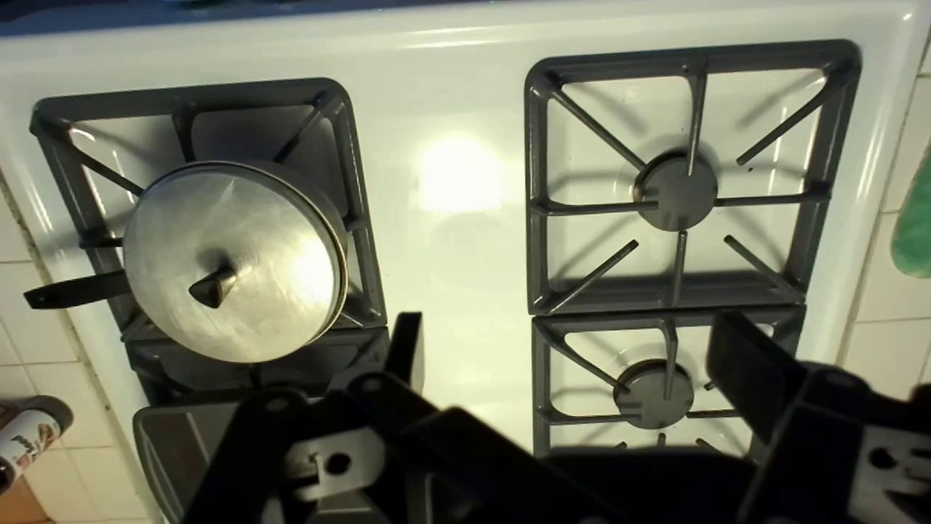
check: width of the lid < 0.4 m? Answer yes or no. yes
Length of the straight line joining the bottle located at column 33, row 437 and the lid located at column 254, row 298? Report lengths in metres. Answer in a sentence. They're about 0.324 m apart.
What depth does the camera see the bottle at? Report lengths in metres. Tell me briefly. Somewhere near 0.519 m.
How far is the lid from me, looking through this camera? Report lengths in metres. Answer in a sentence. The lid sits about 0.397 m away.
